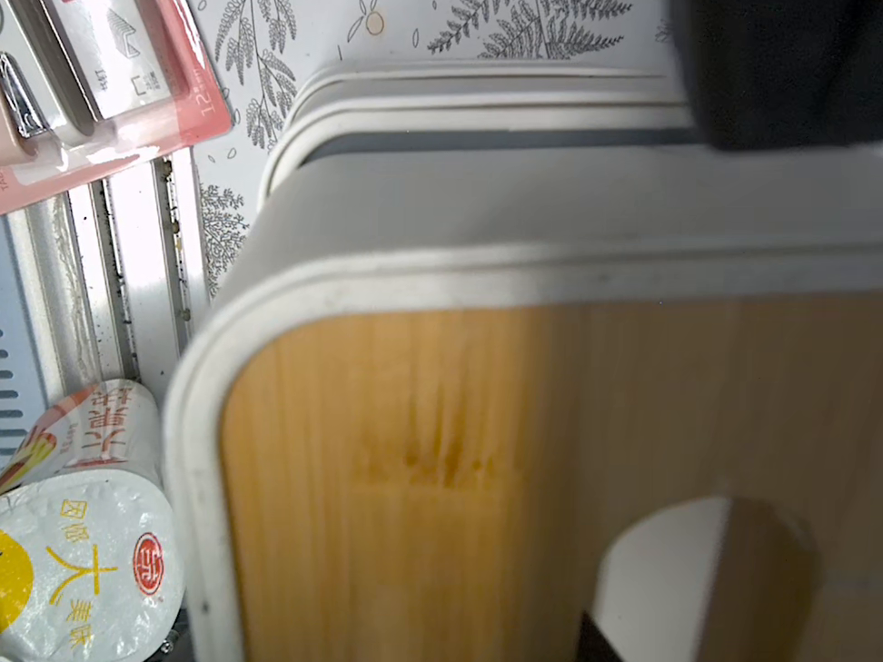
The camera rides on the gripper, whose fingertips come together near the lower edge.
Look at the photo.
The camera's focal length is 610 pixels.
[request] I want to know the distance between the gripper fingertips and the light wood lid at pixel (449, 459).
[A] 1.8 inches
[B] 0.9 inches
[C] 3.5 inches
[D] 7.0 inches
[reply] A
